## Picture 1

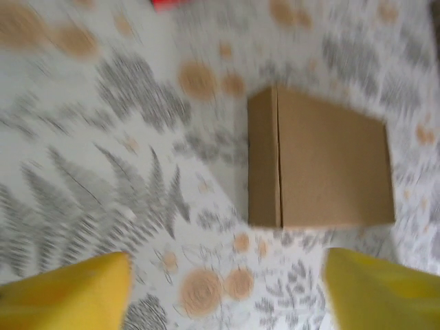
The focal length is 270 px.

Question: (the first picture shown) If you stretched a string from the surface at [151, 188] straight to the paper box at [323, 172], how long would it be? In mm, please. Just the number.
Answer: 171

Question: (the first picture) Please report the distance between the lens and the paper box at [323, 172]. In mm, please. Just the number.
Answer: 274

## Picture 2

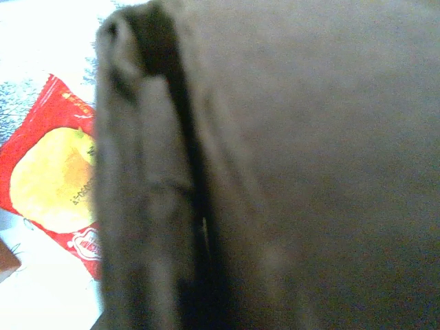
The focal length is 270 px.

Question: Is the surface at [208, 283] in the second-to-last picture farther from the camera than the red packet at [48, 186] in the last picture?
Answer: yes

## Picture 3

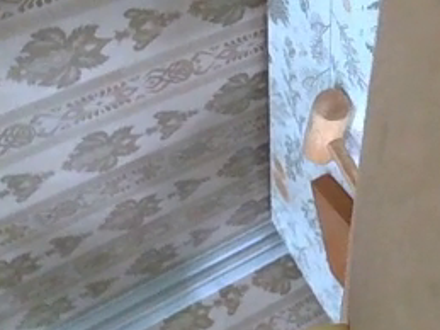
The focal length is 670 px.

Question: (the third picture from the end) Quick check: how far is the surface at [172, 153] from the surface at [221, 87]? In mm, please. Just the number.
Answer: 91

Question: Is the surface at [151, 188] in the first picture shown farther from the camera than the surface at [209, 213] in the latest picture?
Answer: no

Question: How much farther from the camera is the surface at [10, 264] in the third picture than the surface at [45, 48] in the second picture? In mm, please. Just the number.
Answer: 542

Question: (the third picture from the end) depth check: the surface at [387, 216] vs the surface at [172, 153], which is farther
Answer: surface at [387, 216]

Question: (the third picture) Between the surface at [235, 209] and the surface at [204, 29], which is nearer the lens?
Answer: surface at [204, 29]

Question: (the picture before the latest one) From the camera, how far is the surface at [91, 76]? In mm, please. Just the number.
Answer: 182

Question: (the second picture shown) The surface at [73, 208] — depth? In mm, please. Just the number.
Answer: 151

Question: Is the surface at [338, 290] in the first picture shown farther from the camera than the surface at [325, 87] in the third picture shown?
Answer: no

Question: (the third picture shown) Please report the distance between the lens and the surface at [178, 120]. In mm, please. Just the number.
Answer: 639

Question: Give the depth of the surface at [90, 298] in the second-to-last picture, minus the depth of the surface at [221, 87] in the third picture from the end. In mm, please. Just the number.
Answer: -114

